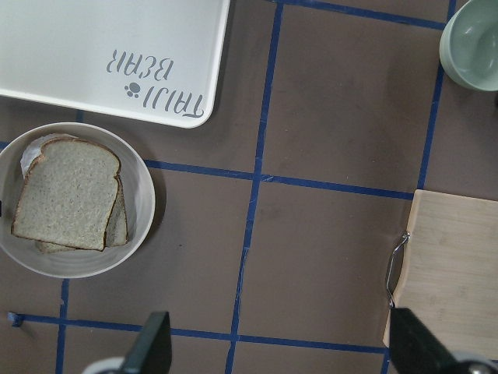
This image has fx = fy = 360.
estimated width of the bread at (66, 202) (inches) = 4.5
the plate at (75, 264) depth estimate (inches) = 19.1
